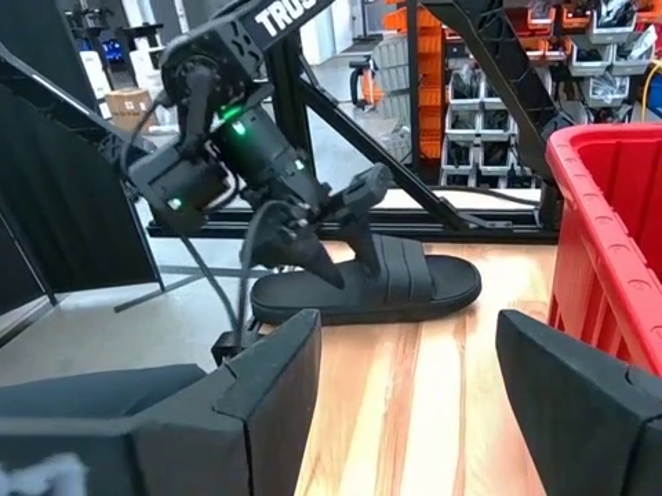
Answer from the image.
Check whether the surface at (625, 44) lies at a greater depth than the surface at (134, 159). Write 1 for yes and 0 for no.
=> 1
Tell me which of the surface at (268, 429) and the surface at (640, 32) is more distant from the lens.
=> The surface at (640, 32).
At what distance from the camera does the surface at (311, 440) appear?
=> About 15.3 inches.
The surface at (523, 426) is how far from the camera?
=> About 3.5 inches.
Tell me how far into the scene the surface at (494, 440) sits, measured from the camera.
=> About 14.2 inches.
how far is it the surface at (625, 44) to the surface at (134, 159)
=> About 78.7 inches.
